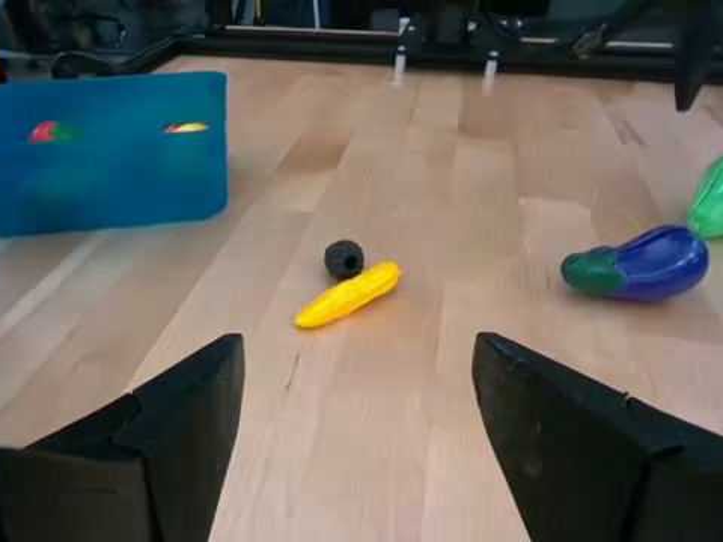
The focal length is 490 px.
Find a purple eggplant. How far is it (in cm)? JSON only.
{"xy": [648, 270], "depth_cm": 24.6}
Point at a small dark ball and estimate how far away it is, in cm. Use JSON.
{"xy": [342, 253], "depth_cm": 27.3}
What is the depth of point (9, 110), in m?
0.37
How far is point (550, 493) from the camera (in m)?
0.07
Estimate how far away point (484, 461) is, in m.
0.19
